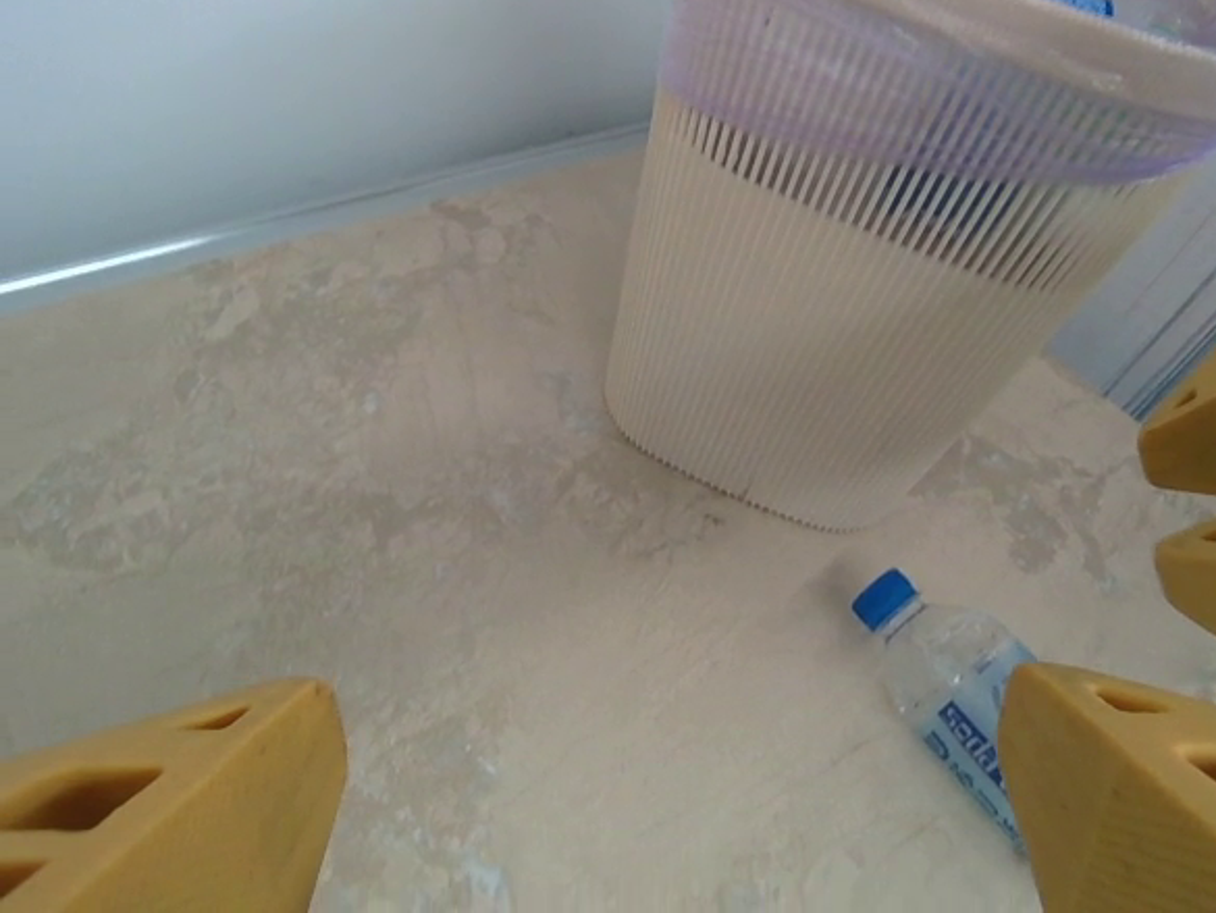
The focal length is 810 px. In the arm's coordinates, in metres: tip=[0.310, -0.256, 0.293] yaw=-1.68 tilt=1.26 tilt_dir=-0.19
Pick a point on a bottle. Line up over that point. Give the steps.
Bottle: at (948, 658)
Spot straight below the gripper: below the image
Error right in the image ≈ 0.195 m
Error up in the image ≈ 0.150 m
Image right, in the arm's axes = (cos(yaw), sin(yaw)) = (cos(-1.68), sin(-1.68)) = (-0.109, -0.994)
Image up, in the arm's axes = (-sin(yaw), cos(yaw)) = (0.994, -0.109)
Move = error right · image right + error up · image up = 0.195 · (-0.109, -0.994) + 0.150 · (0.994, -0.109) = (0.128, -0.210) m
Goal = tip + move = (0.310, -0.256) + (0.128, -0.210) = (0.438, -0.466) m
Length of the move = √(0.128² + (-0.210)²) = 0.246 m
Lined up already (within 0.02 m)? 0.246 ≥ 0.02, so no
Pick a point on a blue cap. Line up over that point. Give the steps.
Blue cap: at (888, 591)
Spot straight below the gripper: below the image
Error right in the image ≈ 0.174 m
Error up in the image ≈ 0.186 m
Image right, in the arm's axes = (cos(yaw), sin(yaw)) = (cos(-1.68), sin(-1.68)) = (-0.109, -0.994)
Image up, in the arm's axes = (-sin(yaw), cos(yaw)) = (0.994, -0.109)
Move = error right · image right + error up · image up = 0.174 · (-0.109, -0.994) + 0.186 · (0.994, -0.109) = (0.166, -0.193) m
Goal = tip + move = (0.310, -0.256) + (0.166, -0.193) = (0.476, -0.449) m
Length of the move = √(0.166² + (-0.193)²) = 0.255 m
Lined up already (within 0.02 m)? 0.255 ≥ 0.02, so no
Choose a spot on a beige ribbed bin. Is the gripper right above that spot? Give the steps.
Beige ribbed bin: at (834, 300)
Spot straight below the gripper: below the image
Error right in the image ≈ 0.103 m
Error up in the image ≈ 0.245 m
Image right, in the arm's axes = (cos(yaw), sin(yaw)) = (cos(-1.68), sin(-1.68)) = (-0.109, -0.994)
Image up, in the arm's axes = (-sin(yaw), cos(yaw)) = (0.994, -0.109)
Move = error right · image right + error up · image up = 0.103 · (-0.109, -0.994) + 0.245 · (0.994, -0.109) = (0.232, -0.129) m
Goal = tip + move = (0.310, -0.256) + (0.232, -0.129) = (0.542, -0.385) m
Length of the move = √(0.232² + (-0.129)²) = 0.265 m
Lined up (within 0.02 m)? 0.265 ≥ 0.02, so no
